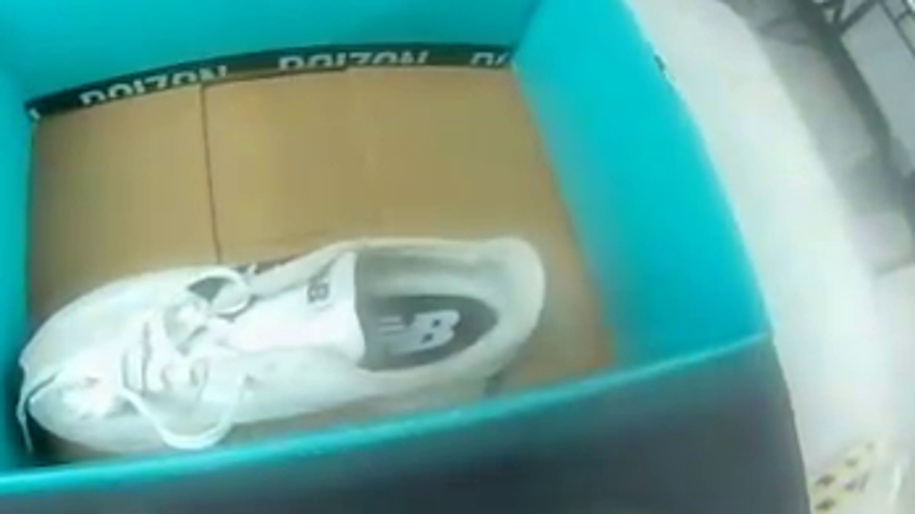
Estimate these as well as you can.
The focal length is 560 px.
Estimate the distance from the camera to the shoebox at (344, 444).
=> About 7.3 inches.
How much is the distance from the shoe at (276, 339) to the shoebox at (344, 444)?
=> About 2.9 inches.
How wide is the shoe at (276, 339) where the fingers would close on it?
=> About 2.7 inches.
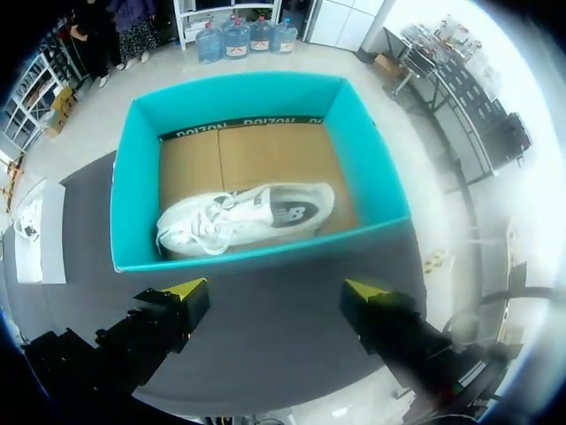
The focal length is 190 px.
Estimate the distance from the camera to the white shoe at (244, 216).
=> About 9.4 inches.
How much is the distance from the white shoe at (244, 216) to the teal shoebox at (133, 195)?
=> About 7.1 inches.
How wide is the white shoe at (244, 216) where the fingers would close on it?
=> About 2.8 inches.
